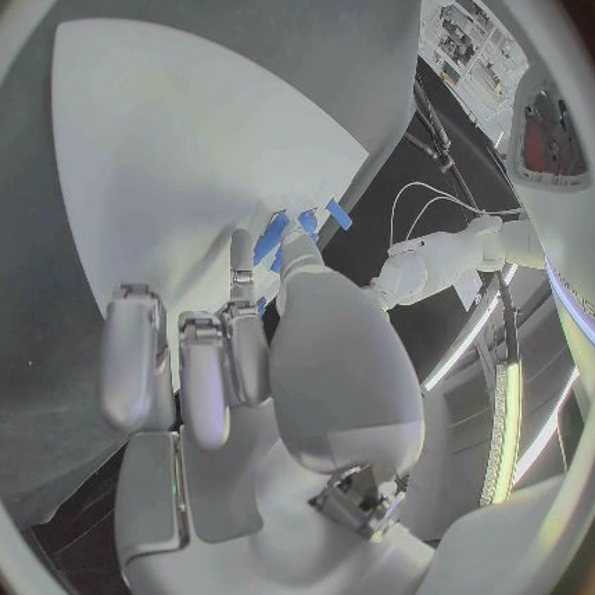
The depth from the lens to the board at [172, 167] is 5.0 cm.
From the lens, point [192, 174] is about 6.0 cm away.
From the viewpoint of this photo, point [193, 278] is 11.3 cm away.
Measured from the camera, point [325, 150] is 14.2 cm away.
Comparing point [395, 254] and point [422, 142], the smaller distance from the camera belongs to point [395, 254].
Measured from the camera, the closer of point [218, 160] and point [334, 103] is point [218, 160].
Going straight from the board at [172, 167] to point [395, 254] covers 42.0 cm.
